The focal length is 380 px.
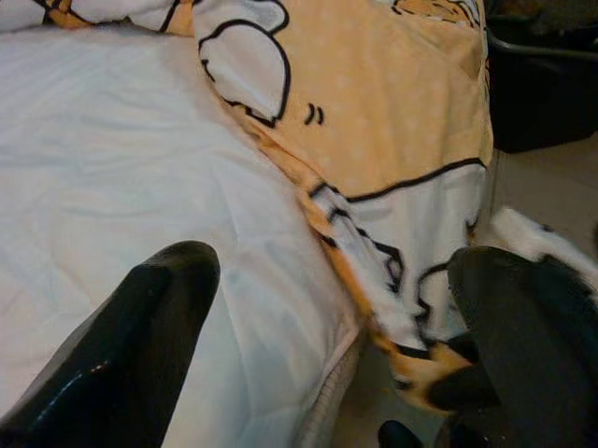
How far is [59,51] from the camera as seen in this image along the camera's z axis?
1.281ft

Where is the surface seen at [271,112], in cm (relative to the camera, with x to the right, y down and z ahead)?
(-2.6, -9.8, 32.8)

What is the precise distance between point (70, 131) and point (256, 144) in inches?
6.16

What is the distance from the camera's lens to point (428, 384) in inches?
9.52

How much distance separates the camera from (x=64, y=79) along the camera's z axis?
1.188 ft

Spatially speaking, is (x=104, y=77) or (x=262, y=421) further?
(x=104, y=77)

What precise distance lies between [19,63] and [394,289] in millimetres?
417

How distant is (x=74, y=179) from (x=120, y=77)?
139 mm

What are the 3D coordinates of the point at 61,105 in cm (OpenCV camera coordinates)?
(-21.5, -10.8, 33.8)

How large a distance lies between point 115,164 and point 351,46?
0.803 ft

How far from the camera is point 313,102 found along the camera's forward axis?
0.336 meters

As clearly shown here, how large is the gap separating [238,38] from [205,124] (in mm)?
92

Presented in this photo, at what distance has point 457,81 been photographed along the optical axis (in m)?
0.392

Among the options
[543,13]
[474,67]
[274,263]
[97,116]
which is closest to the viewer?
[274,263]

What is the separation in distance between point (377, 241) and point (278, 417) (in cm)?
14.1

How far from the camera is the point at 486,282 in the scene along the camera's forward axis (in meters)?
0.088

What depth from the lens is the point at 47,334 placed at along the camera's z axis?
0.707 ft

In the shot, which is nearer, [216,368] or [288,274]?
[216,368]

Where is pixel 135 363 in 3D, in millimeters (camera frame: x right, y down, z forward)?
(-27, 22, 61)

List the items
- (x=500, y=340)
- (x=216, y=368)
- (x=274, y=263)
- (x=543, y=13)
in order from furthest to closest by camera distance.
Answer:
(x=543, y=13) > (x=274, y=263) > (x=216, y=368) > (x=500, y=340)

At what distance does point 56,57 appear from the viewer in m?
0.384

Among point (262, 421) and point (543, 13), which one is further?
point (543, 13)

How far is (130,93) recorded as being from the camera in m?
0.355
